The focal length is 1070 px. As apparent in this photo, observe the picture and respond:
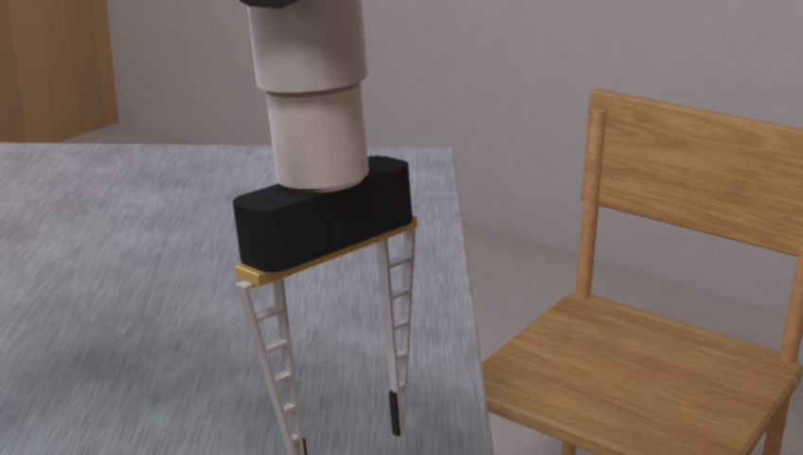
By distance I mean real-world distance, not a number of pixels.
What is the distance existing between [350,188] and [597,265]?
2.74 m

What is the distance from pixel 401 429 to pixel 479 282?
250.4cm

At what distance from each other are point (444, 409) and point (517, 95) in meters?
2.48

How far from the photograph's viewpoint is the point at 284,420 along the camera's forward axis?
0.50m

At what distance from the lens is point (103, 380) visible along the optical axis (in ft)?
2.60

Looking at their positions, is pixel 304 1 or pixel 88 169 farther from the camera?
pixel 88 169

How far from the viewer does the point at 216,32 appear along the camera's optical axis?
381.7cm

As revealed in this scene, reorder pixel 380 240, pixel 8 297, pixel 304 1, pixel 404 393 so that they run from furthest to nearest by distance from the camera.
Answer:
1. pixel 8 297
2. pixel 404 393
3. pixel 380 240
4. pixel 304 1

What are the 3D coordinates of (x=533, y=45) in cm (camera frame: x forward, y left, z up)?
(308.1, -38.0, 52.5)

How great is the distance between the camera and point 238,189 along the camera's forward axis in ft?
3.74

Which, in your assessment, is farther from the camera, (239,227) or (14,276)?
(14,276)

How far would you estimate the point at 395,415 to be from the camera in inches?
21.67

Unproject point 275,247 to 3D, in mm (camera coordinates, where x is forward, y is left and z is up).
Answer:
(462, 54, -9)

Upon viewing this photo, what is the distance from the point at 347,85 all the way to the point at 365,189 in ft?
0.18

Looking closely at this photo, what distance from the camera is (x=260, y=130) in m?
3.85

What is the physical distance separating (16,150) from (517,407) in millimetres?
829

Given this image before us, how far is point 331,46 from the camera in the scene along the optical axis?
1.473 feet

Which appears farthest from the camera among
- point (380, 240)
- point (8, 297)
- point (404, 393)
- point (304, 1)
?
point (8, 297)

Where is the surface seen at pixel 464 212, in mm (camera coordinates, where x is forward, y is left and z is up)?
(3428, -202, 47)

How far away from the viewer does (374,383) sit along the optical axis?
0.79m

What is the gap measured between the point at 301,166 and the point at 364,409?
33.4 centimetres

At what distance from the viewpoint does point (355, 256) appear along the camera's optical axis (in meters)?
0.99

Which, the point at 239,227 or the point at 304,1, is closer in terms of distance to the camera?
the point at 304,1
